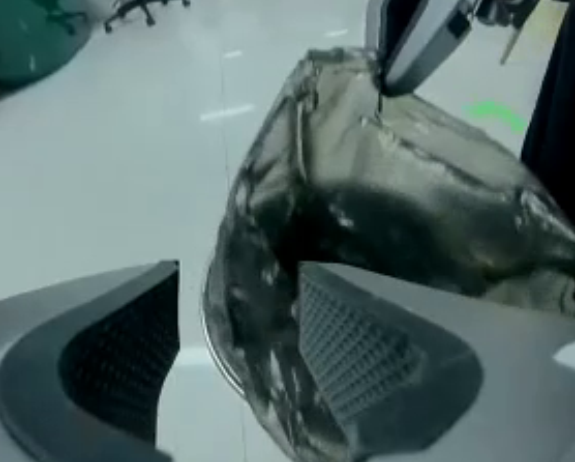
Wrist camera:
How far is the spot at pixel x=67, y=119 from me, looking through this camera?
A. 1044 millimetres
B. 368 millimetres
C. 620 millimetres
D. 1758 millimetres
A. 1044 millimetres
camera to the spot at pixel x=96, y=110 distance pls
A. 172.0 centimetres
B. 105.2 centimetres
B. 105.2 centimetres
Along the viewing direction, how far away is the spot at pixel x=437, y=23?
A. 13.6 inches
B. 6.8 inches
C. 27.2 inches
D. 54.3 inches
B. 6.8 inches
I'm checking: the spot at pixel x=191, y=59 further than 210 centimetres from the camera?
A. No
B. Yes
A. No
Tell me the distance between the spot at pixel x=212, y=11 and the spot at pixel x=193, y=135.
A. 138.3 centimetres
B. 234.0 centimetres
A. 138.3 centimetres
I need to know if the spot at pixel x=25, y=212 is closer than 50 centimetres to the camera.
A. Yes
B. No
B. No
